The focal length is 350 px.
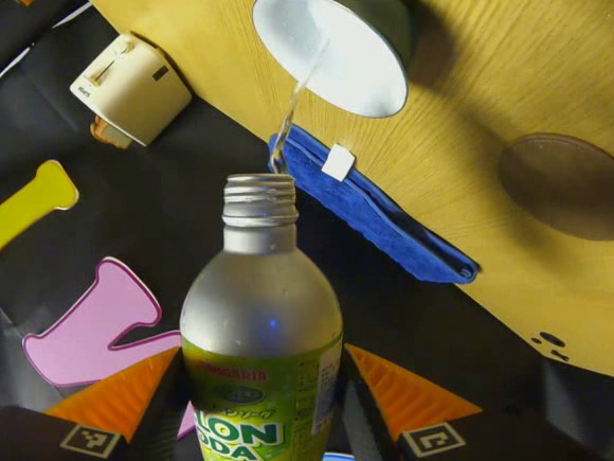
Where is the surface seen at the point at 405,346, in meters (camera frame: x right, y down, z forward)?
(0.146, 0.189, 0.449)

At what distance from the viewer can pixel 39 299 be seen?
1.449 feet

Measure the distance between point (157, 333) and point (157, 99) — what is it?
438 mm

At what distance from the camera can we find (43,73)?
492mm

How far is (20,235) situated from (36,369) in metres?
0.289

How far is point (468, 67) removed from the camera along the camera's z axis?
132mm

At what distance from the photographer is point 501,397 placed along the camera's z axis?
428 millimetres

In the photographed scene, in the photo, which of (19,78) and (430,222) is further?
(19,78)

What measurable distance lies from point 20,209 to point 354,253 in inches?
24.66

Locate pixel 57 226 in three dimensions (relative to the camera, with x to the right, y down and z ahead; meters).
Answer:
(-0.436, 0.002, 0.481)

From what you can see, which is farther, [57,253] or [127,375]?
[57,253]

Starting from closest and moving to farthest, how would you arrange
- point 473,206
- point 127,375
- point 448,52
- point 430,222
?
point 127,375 < point 448,52 < point 473,206 < point 430,222

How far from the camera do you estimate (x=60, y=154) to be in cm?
51.9

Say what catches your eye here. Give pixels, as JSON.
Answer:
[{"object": "white round teacup", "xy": [339, 50]}, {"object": "smooth metal water bottle", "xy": [264, 344]}, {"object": "flat round coaster", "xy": [570, 171]}]

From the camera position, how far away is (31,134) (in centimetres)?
51.4

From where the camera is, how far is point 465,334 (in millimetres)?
457

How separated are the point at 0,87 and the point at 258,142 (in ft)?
2.081

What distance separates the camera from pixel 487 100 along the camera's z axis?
14.3cm
